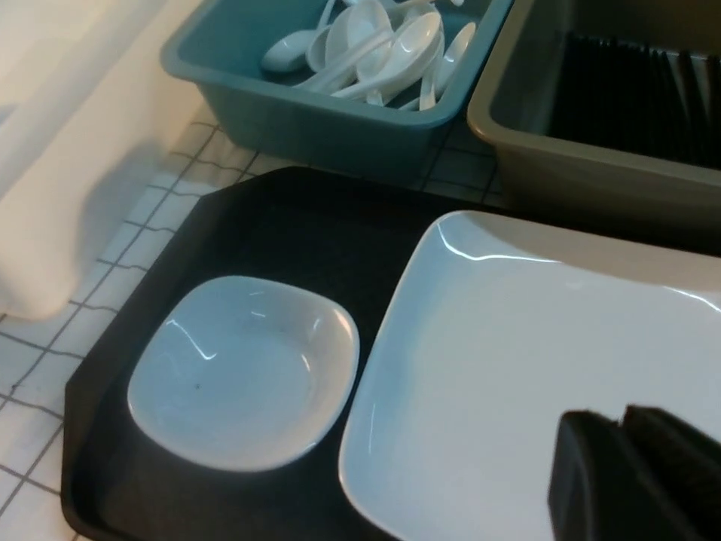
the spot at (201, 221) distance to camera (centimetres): 50.1
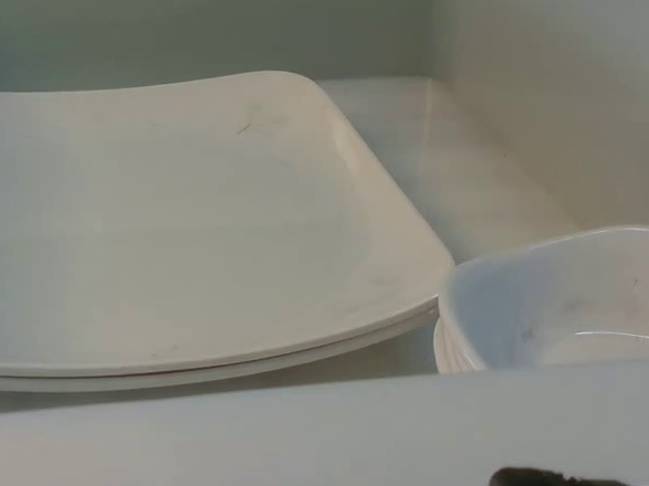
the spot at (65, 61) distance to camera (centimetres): 58.2
